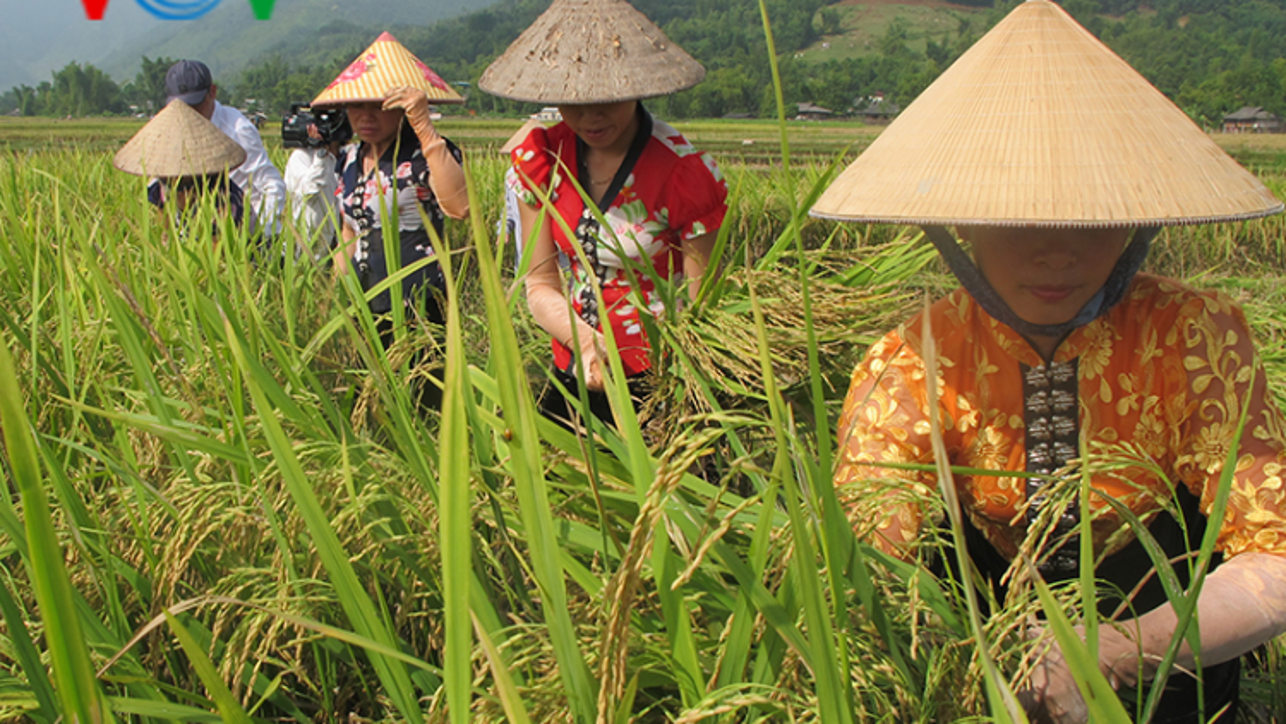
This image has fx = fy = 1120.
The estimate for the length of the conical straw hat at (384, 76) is 40 cm.
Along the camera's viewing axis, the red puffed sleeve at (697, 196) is 222 cm out.
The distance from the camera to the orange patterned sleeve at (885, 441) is 154 cm.
